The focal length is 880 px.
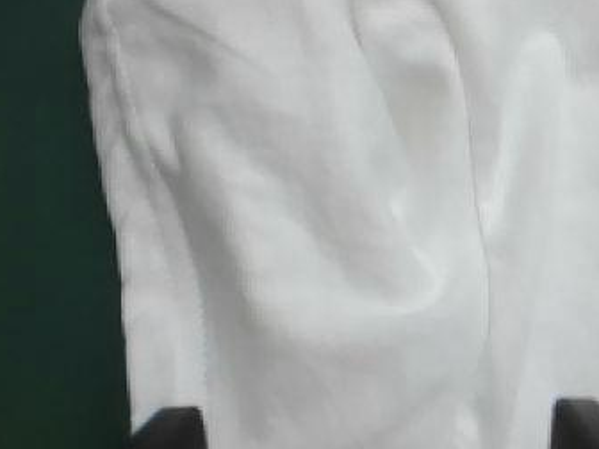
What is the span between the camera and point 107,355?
9.21 inches

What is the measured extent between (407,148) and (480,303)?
0.149 ft

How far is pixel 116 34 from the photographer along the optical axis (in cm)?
24.7

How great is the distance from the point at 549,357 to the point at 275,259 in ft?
0.251

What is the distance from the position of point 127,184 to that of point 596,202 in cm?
12.8

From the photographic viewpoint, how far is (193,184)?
0.758 ft

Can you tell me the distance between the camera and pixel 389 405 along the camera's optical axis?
215 mm

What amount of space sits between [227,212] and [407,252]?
0.153ft

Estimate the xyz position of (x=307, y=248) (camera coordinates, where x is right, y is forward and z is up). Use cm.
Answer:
(0.2, 22.0, -0.6)

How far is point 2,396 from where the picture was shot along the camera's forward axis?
232mm

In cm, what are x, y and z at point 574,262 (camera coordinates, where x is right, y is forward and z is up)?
(7.4, 23.3, -1.0)

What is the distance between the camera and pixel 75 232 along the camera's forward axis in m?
0.243

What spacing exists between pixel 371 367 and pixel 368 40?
88 millimetres

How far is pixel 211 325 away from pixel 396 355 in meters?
0.049

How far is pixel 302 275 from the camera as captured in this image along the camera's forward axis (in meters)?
0.219

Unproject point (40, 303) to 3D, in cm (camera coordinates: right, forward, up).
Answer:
(-6.8, 23.8, -2.1)

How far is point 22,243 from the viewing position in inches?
9.57

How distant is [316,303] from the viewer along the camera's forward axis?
217 millimetres
